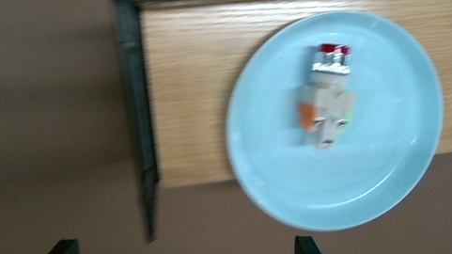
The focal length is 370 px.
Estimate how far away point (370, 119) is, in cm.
32.3
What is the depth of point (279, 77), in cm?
30.5
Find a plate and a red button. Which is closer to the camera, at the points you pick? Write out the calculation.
Plate: pixel (378, 171), depth ≈ 33.5 cm
Red button: pixel (334, 49), depth ≈ 30.3 cm
Comparison: 30.3 < 33.5
Answer: red button
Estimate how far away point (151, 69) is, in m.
0.292
